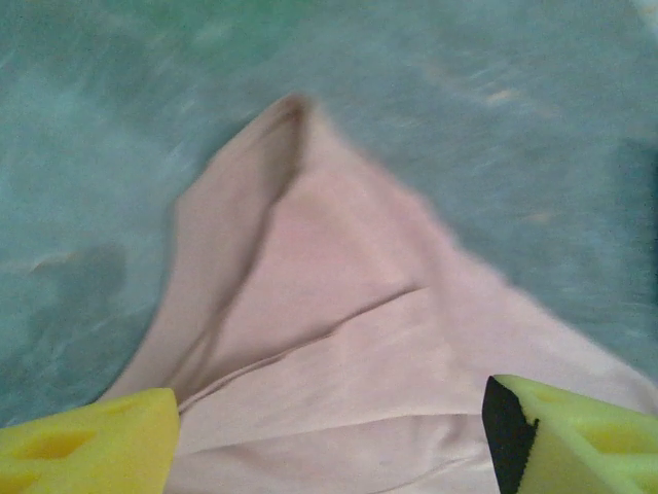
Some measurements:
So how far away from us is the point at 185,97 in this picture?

Depth: 21.2 centimeters.

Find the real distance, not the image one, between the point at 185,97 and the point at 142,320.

The distance is about 11.7 centimeters.

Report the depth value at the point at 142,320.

It's 19.7 centimeters away.

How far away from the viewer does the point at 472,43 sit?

32.6 centimeters.

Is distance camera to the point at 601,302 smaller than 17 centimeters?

Nope

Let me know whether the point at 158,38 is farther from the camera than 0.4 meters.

Nope

